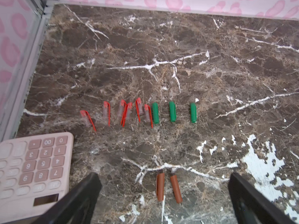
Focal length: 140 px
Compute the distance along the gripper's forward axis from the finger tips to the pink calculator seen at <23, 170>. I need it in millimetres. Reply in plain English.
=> Roughly 91 mm.
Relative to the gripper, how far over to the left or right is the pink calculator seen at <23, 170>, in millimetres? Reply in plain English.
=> Just about 222 mm left.
